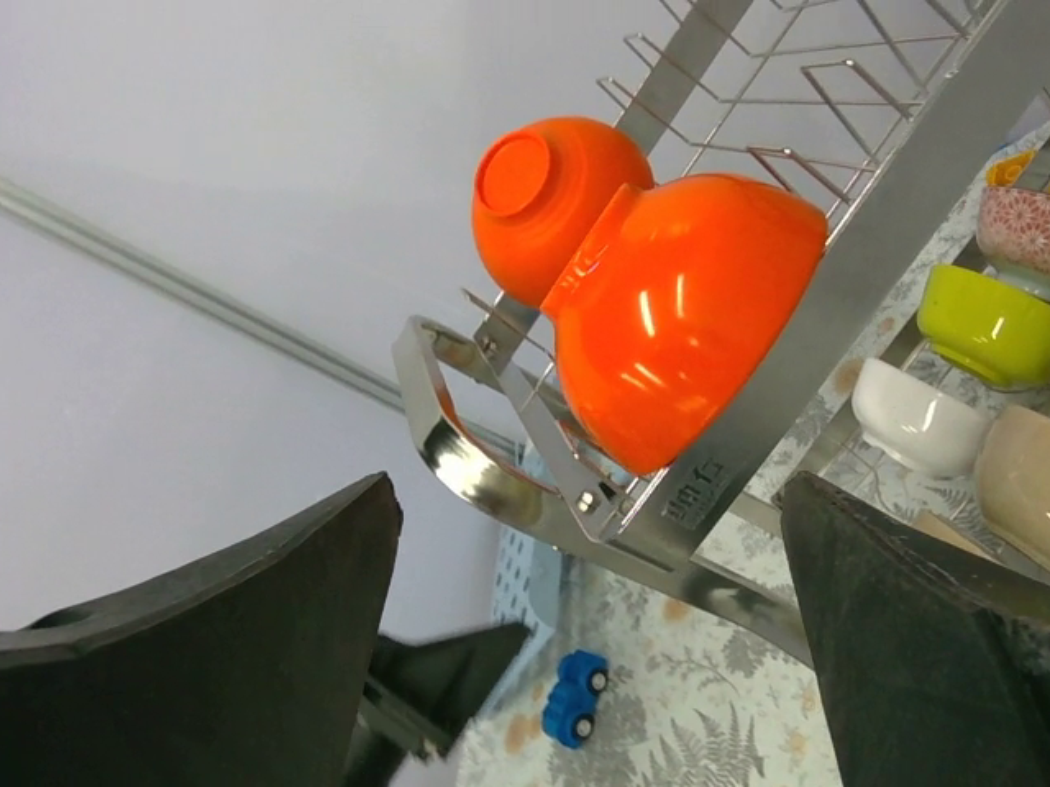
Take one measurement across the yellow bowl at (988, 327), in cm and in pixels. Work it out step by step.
Physical span: about 6.3 cm
Edge pixels: (975, 375), (1005, 284)
Span in the image = sqrt((1005 - 975)^2 + (375 - 284)^2) = 96 px
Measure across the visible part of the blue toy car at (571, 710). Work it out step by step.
Physical span: about 9.3 cm
Edge pixels: (561, 743), (591, 653)
Span in the image = sqrt((591 - 561)^2 + (743 - 653)^2) = 95 px
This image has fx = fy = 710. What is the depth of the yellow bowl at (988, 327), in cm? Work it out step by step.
Distance from the camera = focal length * physical span / span in the image = 710 * 6.3 / 96 = 46.6 cm
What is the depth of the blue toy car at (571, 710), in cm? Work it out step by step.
Distance from the camera = focal length * physical span / span in the image = 710 * 9.3 / 95 = 69.5 cm
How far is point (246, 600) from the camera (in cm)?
8.5
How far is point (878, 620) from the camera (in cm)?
9.8
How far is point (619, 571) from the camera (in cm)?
27.1
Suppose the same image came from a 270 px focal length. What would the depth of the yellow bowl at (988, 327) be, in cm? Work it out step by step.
Distance from the camera = focal length * physical span / span in the image = 270 * 6.3 / 96 = 17.7 cm
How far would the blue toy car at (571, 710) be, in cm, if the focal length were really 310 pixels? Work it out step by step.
Distance from the camera = focal length * physical span / span in the image = 310 * 9.3 / 95 = 30.3 cm
